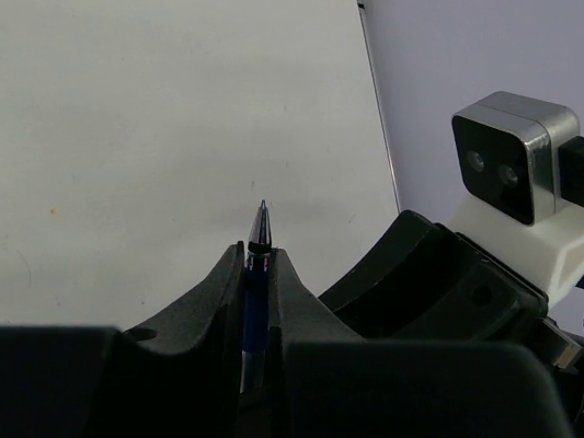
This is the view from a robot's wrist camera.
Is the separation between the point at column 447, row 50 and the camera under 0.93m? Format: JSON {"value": true}
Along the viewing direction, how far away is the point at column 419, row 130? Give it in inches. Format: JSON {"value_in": 28}
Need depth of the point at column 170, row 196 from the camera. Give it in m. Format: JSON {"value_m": 0.42}
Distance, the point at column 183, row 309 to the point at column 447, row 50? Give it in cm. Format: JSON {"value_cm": 70}
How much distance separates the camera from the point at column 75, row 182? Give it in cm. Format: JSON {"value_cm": 36}
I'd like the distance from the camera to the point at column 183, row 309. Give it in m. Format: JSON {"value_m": 0.09}
